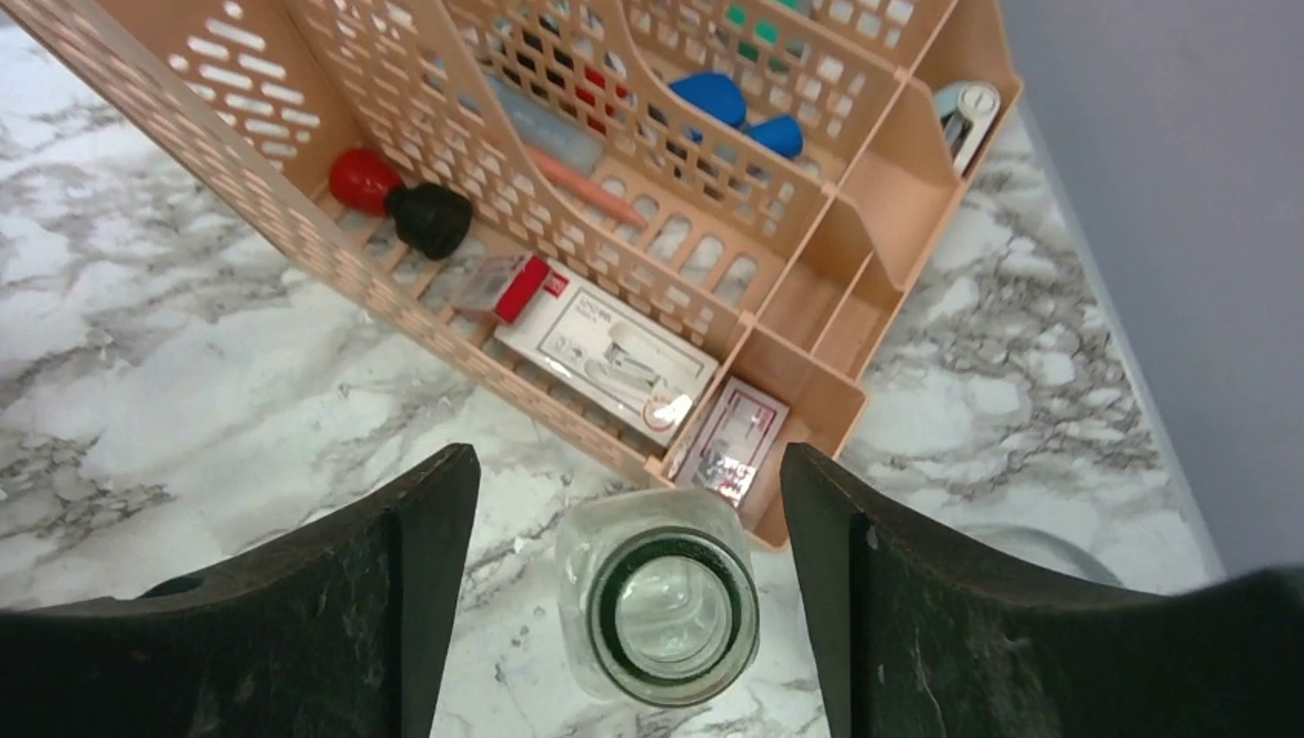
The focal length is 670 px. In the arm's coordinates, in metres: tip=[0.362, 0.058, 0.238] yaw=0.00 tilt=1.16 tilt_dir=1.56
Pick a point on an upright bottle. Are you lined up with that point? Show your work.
Upright bottle: pixel (658, 600)
Going straight down, the gripper lands at: (637, 523)
Offset right in the picture ≈ 0.005 m
Offset up in the picture ≈ -0.029 m
Picture right, in the arm's axes = (cos(yaw), sin(yaw)) = (cos(0.00), sin(0.00)) = (1.000, 0.000)
Picture up, in the arm's axes = (-sin(yaw), cos(yaw)) = (0.000, 1.000)
Move = offset right × picture right + offset up × picture up = 0.005 × (1.000, 0.000) + (-0.029) × (0.000, 1.000) = (0.005, -0.029) m
Goal = tip + move = (0.362, 0.058) + (0.005, -0.029) = (0.367, 0.029) m
Distance to move = √(0.005² + (-0.029)²) = 0.029 m
Lined up (within 0.02 m)? 0.029 ≥ 0.02, so no
